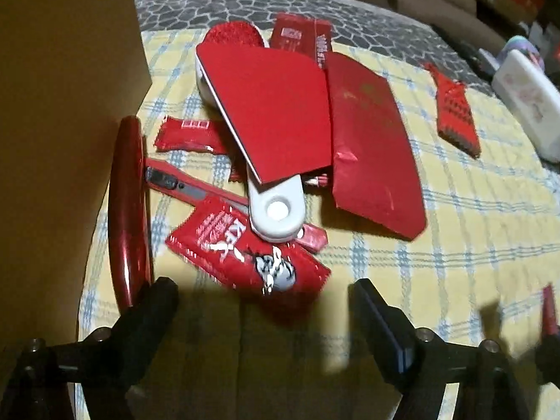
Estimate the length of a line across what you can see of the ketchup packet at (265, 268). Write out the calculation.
True size ≈ 7.2 cm
Edge pixels: (189, 216), (313, 301)
Size in pixels = √((313 - 189)² + (301 - 216)²) = 150 px
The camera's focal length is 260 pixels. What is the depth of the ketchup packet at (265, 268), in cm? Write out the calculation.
Depth = focal length · true size / size in pixels = 260 · 7.2 / 150 = 12.5 cm
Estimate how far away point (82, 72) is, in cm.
8.7
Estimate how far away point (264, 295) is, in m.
0.113
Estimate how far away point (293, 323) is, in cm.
11.3
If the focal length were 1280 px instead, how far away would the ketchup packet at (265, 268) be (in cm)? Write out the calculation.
Depth = focal length · true size / size in pixels = 1280 · 7.2 / 150 = 61.4 cm
